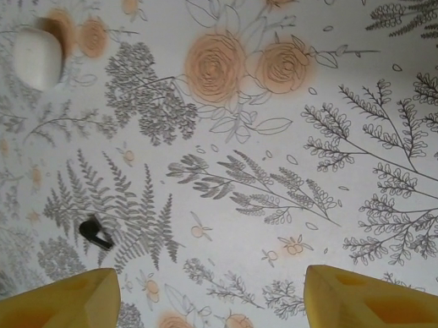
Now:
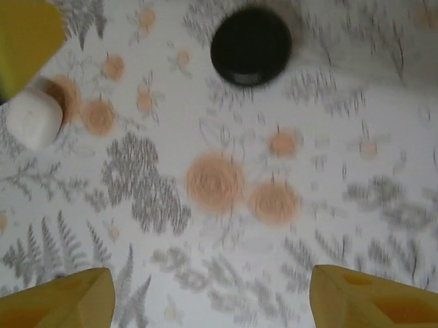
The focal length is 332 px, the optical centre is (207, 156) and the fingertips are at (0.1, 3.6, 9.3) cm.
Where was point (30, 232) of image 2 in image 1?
[59, 179]
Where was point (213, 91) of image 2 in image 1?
out of view
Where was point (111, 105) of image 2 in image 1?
[100, 20]
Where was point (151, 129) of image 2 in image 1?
[142, 30]
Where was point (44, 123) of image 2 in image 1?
[43, 57]
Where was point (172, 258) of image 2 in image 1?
[187, 168]
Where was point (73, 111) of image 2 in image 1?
[71, 41]
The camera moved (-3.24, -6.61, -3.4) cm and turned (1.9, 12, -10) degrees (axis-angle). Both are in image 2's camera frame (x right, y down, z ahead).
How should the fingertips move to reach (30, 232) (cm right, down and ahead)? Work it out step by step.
In image 1: (59, 179)
Lens distortion: small
Corrected for the turn = (59, 179) rotated by (-1.9, -12, 10) degrees = (-38, 158)
Disparity in y = 158 - 232 = -74 px
Pixels from centre = 158 - 156 = 2 px
Depth = (focal length * move down - pixels from centre * move ahead) / disparity = (332 * (-6.61) - 2 * (-3.4)) / (-74) = (-2194.52 - (-6.8)) / (-74) = -2187.72 / (-74) = 29.6 cm
Right of the camera: about -16.1 cm
Down from the camera: about 6.9 cm
Offset = (right, down, depth) - fingertips = (-16.1, 6.9, 29.6) - (0.1, 3.6, 9.3) = (-16.2, 3.3, 20.3) cm
Is that point where the fingertips would close? no
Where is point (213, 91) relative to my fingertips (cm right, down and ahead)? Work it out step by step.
In image 1: out of view, so can't triangulate
Depth: about 22.2 cm
Right of the camera = (x - centre x) * depth / focal length = (213 - 207) * 22.2 / 332 = 0.4 cm
Down from the camera = (y - centre y) * depth / focal length = (91 - 156) * 22.2 / 332 = -4.3 cm
Offset = (right, down, depth) - fingertips = (0.4, -4.3, 22.2) - (0.1, 3.6, 9.3) = (0.3, -7.9, 12.9) cm
Is that point where the fingertips would close? no
